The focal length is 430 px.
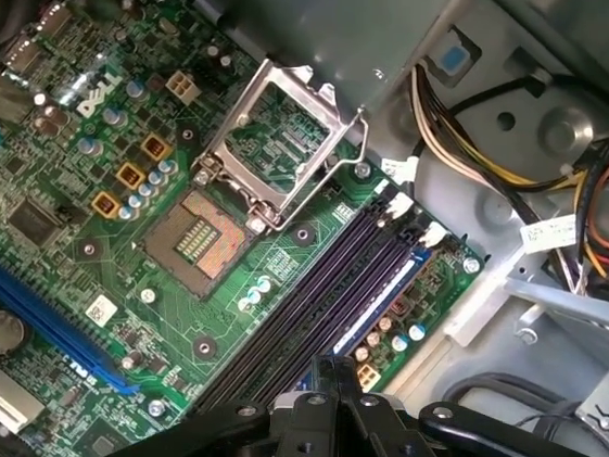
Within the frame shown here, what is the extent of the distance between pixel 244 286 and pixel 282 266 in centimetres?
2.1

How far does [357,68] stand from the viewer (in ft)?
0.51

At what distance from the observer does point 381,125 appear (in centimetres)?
22.5

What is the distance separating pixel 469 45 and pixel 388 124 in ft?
0.20

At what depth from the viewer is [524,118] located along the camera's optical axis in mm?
225

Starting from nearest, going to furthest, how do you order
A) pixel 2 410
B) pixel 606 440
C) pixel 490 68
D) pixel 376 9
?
pixel 376 9 < pixel 606 440 < pixel 2 410 < pixel 490 68

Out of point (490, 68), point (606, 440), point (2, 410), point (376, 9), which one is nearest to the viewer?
point (376, 9)

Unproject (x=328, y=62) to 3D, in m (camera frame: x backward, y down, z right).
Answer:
(-0.171, -0.066, 0.009)

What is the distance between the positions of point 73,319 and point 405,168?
183 millimetres

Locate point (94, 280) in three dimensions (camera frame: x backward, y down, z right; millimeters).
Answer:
(-213, 26, -105)

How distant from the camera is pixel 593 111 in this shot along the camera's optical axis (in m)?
0.23

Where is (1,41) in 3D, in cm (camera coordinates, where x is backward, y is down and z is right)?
(-16.1, -7.0, -11.4)

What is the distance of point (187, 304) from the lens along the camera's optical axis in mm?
214

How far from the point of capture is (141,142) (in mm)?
212

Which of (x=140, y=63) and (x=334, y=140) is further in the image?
(x=140, y=63)

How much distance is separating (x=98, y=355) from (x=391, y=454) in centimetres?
16.8

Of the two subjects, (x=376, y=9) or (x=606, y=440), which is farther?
(x=606, y=440)

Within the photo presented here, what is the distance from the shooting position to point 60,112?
20.8cm

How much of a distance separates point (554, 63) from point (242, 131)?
16.6cm

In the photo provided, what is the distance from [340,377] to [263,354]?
0.08m

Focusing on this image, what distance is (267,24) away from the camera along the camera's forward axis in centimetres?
18.7

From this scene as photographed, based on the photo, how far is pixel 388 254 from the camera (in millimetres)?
209

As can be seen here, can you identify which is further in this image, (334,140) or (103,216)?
(103,216)
